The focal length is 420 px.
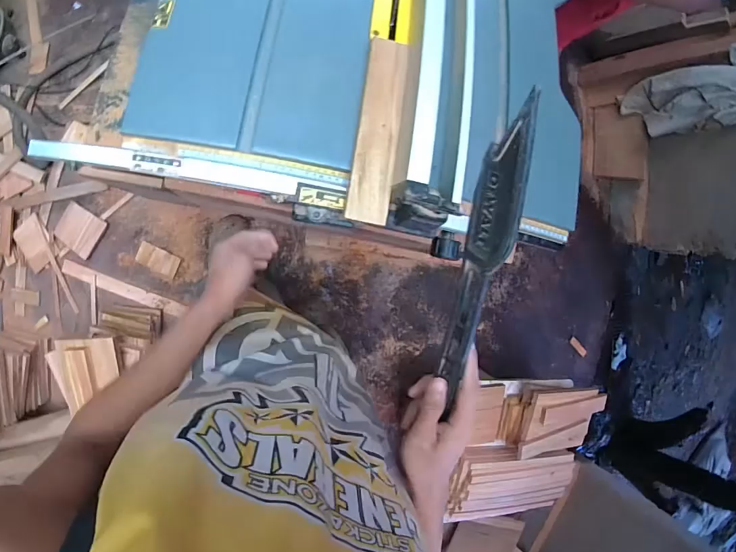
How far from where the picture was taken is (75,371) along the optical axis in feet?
2.667

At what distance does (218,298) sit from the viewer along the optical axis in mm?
469

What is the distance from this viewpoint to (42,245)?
3.622ft

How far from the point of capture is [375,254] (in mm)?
1430

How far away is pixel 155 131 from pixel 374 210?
294 millimetres

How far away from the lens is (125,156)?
452 mm

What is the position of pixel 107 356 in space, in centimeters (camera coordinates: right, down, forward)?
(-61.9, 20.3, 85.1)

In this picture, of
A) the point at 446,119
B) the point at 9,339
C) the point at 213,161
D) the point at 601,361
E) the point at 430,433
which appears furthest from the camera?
the point at 601,361

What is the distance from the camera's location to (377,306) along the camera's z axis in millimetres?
1444

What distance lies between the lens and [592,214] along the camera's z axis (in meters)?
1.605

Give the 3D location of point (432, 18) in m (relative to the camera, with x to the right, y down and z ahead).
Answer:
(0.094, -0.311, 0.439)

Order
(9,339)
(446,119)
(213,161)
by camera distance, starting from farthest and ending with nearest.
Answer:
(9,339) > (446,119) > (213,161)

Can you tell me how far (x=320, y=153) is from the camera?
508 mm

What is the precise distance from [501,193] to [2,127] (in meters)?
1.578

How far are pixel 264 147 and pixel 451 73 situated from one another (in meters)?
0.282

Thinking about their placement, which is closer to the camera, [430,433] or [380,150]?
[430,433]

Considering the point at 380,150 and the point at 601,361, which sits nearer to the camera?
the point at 380,150

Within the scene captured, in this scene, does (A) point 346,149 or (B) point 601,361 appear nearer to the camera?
(A) point 346,149

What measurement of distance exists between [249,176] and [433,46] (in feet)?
0.929

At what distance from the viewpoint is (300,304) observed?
1369 mm

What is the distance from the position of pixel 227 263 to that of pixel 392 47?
360 mm

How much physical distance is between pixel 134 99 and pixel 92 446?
1.387 ft

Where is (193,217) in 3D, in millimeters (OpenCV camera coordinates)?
(-564, -192, 1262)
